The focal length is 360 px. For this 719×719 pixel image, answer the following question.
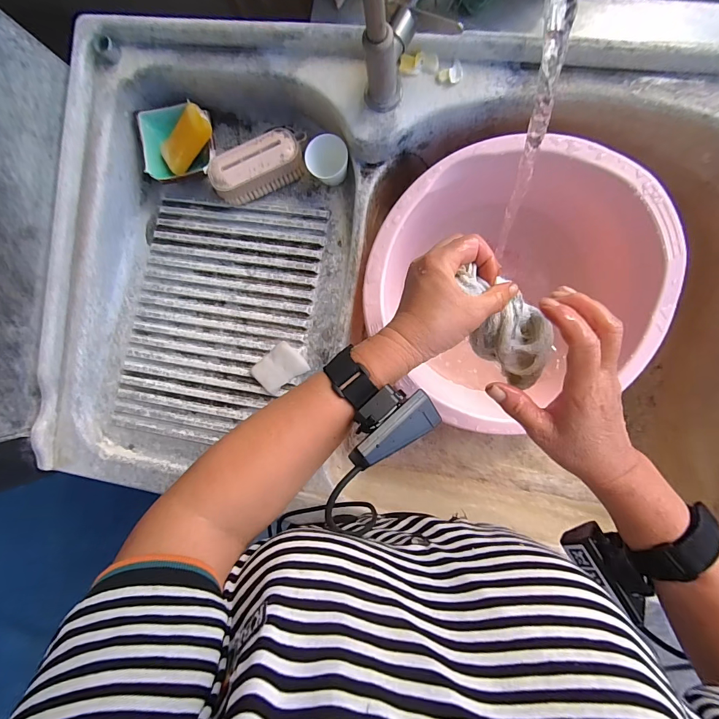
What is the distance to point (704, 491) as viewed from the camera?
42.3 centimetres

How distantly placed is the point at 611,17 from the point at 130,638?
170.9 cm

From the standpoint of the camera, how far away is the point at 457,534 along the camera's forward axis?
0.271m

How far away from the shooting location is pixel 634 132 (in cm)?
41.9

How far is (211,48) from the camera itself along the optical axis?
431mm

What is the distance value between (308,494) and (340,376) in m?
0.234

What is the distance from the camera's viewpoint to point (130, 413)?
1.594 feet

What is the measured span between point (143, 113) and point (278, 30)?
208 millimetres

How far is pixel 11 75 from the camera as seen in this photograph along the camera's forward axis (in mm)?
390

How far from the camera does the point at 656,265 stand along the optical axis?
1.340 feet

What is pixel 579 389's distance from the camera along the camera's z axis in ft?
0.849

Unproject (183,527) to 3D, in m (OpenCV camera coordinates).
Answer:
(-0.107, 0.102, 0.222)

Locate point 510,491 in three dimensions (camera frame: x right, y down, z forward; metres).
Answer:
(0.215, 0.189, 0.520)

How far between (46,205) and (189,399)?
0.293 meters

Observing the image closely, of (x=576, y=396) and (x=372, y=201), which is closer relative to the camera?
(x=576, y=396)

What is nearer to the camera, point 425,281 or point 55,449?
point 425,281

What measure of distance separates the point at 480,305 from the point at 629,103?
0.315 m

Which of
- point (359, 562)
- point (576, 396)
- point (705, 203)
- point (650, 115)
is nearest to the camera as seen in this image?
point (359, 562)

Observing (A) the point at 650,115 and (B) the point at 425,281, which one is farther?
(A) the point at 650,115

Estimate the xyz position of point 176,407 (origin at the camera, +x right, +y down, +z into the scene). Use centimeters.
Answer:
(-24.1, 6.3, 48.0)

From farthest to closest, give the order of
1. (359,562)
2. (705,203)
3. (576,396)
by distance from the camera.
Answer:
(705,203)
(576,396)
(359,562)

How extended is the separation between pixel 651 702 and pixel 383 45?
493 mm

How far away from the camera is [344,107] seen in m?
0.414
